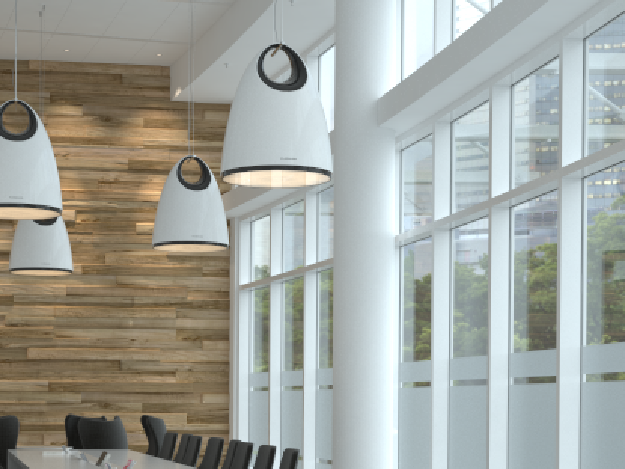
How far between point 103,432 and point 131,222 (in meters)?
5.44

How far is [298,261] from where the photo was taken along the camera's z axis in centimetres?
1924

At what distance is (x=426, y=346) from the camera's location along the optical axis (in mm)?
14438

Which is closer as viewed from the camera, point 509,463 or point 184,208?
point 509,463

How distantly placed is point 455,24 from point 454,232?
6.89 feet

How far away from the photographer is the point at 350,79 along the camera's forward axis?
14.7m

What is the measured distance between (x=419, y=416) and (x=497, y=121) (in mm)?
3653

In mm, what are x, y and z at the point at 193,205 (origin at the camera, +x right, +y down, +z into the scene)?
(-1325, -313, 14954)

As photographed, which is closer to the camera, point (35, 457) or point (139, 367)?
point (35, 457)

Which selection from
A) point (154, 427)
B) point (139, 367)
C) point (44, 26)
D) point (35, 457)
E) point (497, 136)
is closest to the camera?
point (497, 136)

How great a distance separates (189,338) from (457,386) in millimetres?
8621

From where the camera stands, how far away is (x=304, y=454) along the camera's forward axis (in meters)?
18.1

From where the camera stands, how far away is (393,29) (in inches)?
589

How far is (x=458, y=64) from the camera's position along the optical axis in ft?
40.3

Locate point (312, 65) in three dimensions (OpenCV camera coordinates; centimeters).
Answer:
(-2, -227, 1880)

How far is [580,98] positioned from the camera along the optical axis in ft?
35.9

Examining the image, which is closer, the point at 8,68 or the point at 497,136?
the point at 497,136

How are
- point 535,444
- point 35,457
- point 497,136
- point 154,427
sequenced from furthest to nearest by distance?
1. point 154,427
2. point 35,457
3. point 497,136
4. point 535,444

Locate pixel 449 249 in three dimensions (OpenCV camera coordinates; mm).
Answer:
(1393, 168, 13922)

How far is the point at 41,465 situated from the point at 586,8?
6183 mm

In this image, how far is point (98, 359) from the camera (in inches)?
826

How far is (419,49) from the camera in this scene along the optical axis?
15.1 meters

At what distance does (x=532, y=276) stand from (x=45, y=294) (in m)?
11.0
